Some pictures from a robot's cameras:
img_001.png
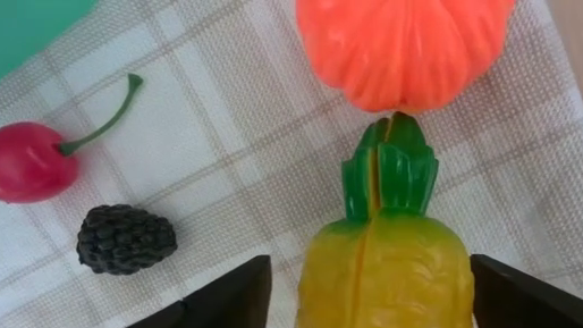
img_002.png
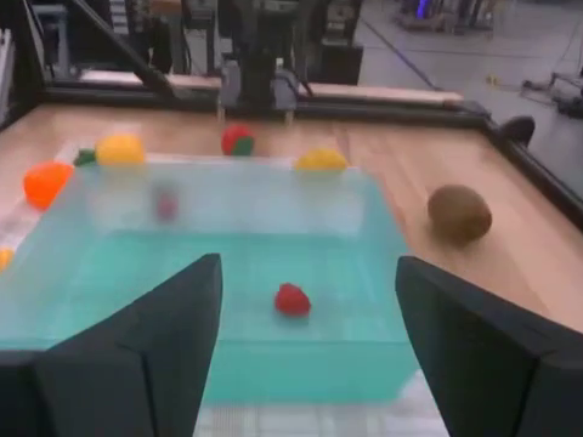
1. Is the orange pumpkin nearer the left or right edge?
left
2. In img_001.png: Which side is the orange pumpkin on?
right
